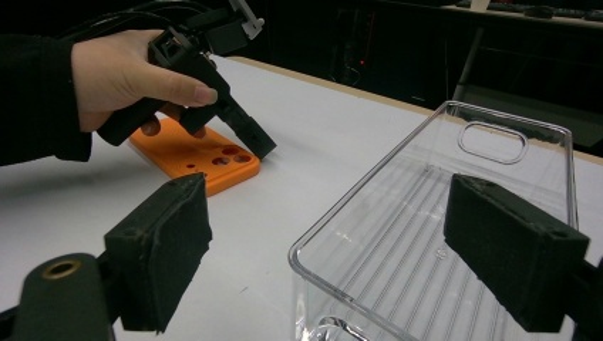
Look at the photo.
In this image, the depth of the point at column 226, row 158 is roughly 29.7 cm.
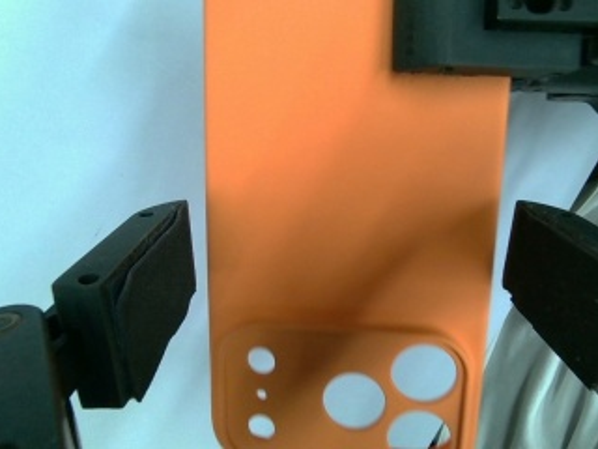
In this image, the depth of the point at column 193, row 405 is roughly 18.9 cm.
